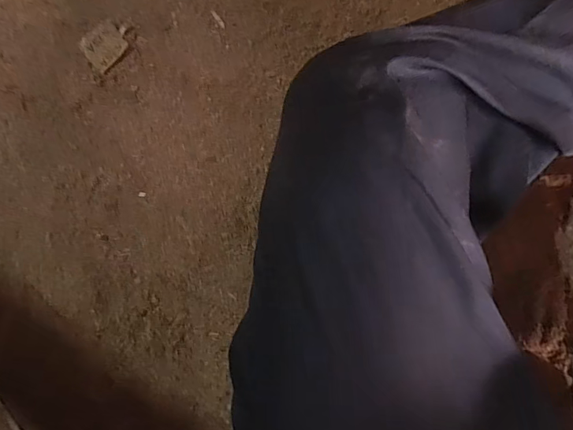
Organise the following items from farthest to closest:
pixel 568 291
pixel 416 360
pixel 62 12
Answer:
pixel 62 12 → pixel 568 291 → pixel 416 360

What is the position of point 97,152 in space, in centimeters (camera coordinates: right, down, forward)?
(-21.5, -7.1, 48.0)

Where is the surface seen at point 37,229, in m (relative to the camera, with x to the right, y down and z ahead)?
(-0.287, 0.017, 0.486)

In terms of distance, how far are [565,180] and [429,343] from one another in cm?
31.1

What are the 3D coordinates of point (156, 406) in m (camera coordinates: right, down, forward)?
(-0.155, 0.228, 0.501)

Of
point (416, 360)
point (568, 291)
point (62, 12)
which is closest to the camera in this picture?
point (416, 360)

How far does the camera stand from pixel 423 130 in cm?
23.3

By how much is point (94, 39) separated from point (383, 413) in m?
0.466

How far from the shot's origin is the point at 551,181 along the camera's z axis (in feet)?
1.419

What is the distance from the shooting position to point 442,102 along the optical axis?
24.3 cm

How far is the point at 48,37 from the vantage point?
47.8 centimetres

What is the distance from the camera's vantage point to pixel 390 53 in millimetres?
238

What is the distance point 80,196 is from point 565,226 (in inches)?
20.69

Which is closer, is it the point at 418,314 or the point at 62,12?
the point at 418,314

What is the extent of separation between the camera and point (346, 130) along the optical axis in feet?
0.782

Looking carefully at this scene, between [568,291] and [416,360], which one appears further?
[568,291]

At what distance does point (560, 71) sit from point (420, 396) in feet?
0.708

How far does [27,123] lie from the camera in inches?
19.26

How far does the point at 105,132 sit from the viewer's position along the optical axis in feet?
1.571

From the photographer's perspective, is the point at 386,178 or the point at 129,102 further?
the point at 129,102

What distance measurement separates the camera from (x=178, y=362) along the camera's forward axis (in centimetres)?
48.8

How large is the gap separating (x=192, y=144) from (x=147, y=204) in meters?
0.087

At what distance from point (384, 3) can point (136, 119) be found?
0.300 meters
